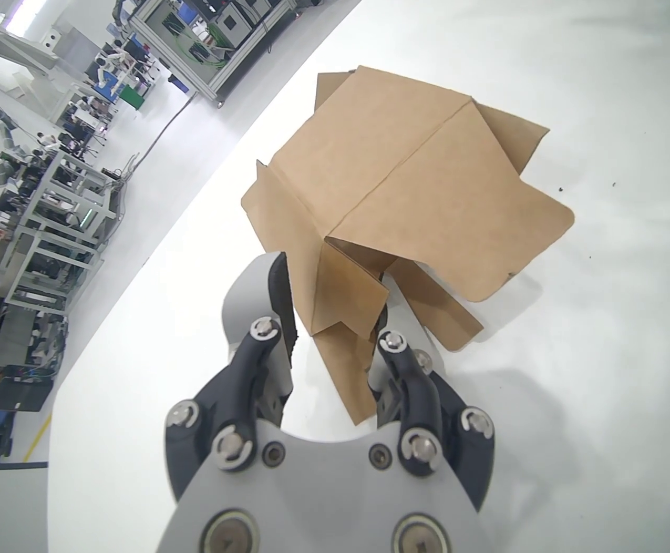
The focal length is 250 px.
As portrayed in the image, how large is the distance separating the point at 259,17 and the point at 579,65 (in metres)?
3.003

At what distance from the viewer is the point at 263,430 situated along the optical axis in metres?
0.061

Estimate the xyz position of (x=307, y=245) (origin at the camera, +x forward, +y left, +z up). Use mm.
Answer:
(118, 13, 14)

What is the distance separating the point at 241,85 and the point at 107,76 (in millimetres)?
5597

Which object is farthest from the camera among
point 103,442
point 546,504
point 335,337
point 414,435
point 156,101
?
point 156,101

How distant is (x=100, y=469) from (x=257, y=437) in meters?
0.352

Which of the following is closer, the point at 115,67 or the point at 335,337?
the point at 335,337

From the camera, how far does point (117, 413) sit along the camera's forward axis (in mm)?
263

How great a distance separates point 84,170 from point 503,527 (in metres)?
5.028

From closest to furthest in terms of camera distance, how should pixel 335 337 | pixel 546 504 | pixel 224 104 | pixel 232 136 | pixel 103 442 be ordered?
pixel 546 504
pixel 335 337
pixel 103 442
pixel 232 136
pixel 224 104

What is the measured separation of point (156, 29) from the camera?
5.907 ft

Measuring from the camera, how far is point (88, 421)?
0.296 metres

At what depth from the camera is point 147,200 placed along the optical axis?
2501 millimetres

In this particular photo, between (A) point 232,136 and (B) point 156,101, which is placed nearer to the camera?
(A) point 232,136

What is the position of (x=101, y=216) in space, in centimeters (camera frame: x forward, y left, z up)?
(278.3, 280.3, 72.4)

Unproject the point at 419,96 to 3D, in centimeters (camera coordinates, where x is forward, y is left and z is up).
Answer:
(11.2, -3.8, 8.1)

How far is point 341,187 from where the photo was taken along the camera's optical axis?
11.1 centimetres

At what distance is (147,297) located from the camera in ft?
1.050

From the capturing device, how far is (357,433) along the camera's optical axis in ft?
0.430

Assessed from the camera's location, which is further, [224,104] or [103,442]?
[224,104]

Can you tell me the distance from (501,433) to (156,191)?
314.1 centimetres

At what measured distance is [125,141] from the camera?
167.57 inches
